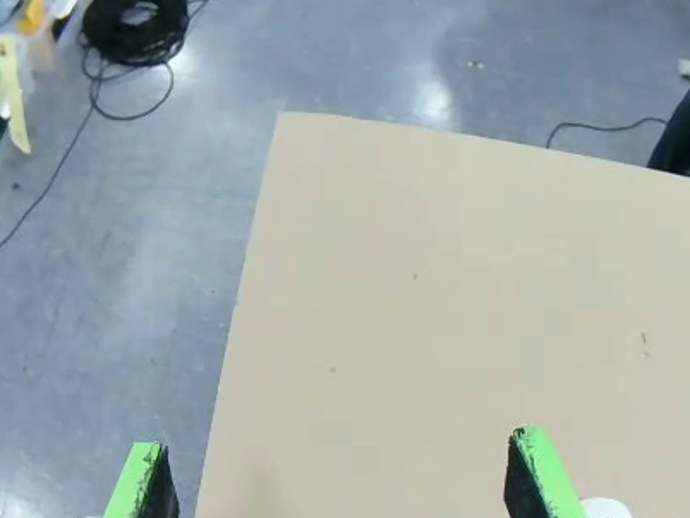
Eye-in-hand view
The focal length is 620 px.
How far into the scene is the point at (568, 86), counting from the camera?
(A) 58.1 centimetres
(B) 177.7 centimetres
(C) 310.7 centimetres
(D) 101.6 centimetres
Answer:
(B)
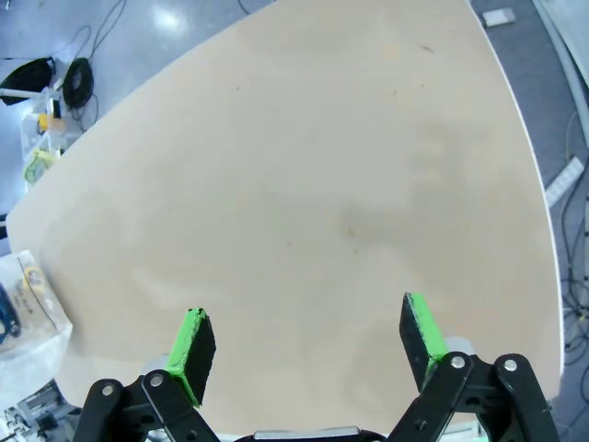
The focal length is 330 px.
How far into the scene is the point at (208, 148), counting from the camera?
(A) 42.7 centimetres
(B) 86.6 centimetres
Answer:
(A)
